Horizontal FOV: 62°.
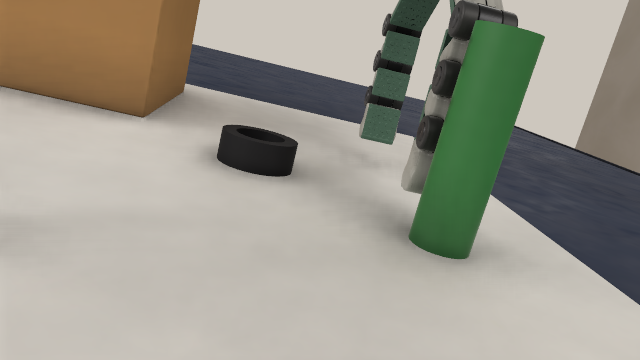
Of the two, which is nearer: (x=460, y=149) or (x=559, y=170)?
(x=460, y=149)

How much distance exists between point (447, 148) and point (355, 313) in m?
0.086

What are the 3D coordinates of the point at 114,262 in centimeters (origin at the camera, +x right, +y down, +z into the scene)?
(-5.5, 2.2, 14.3)

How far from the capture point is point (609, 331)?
18.0 centimetres

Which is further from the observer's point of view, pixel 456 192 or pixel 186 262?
pixel 456 192

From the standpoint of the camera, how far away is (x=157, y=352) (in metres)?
0.111

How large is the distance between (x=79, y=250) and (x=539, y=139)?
1.006 metres

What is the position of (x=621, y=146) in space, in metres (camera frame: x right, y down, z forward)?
(1.653, -0.184, 2.949)

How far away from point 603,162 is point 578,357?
815 mm

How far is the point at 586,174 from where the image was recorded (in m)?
0.644

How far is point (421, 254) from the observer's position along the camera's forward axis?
0.209 m

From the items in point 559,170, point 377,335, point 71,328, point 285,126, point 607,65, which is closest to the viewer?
point 71,328

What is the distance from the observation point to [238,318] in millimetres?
131

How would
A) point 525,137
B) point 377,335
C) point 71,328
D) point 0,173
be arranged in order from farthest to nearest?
point 525,137, point 0,173, point 377,335, point 71,328

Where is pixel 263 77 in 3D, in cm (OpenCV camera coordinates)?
(-9.0, -16.4, 85.9)

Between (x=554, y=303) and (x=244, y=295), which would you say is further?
(x=554, y=303)

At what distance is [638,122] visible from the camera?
2.858 metres

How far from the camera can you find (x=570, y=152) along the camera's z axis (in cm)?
90.3

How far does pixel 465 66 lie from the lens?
0.204 meters

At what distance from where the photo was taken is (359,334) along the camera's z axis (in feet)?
0.452

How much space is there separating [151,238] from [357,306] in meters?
0.065

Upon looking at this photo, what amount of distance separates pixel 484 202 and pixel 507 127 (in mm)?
31

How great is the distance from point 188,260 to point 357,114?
53.1cm
